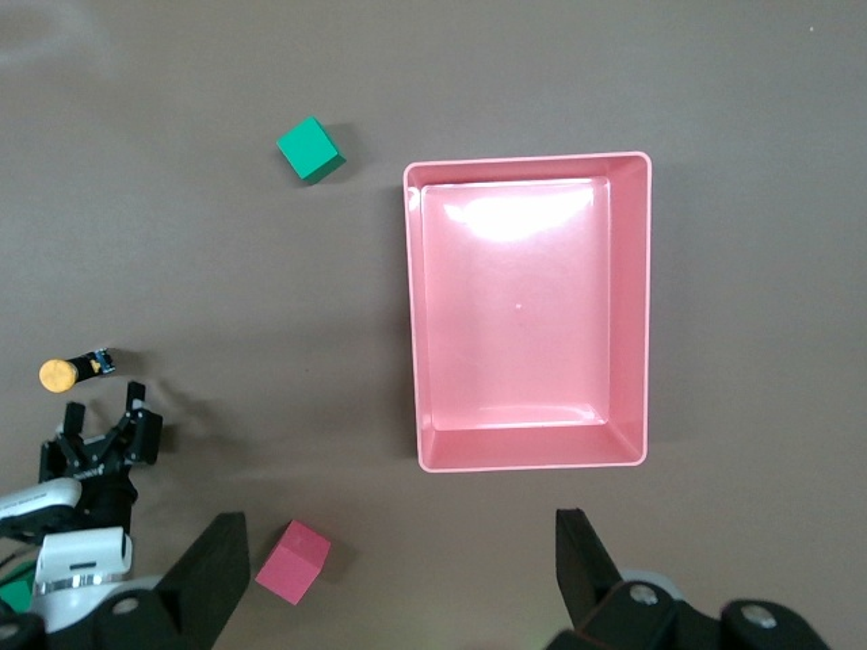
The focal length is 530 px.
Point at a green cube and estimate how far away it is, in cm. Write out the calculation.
Pixel: (308, 148)
Edges: (293, 127), (327, 173)
Size in the image = √((327 - 293)² + (173 - 127)²) = 57 px
True size ≈ 5.8 cm
Distance from the camera = focal length × true size / size in the image = 530 × 5.8 / 57 = 53.9 cm
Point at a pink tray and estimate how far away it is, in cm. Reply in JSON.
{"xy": [529, 249], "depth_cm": 61.6}
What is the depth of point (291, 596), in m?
0.641
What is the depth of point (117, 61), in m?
0.593
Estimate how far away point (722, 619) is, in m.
0.098
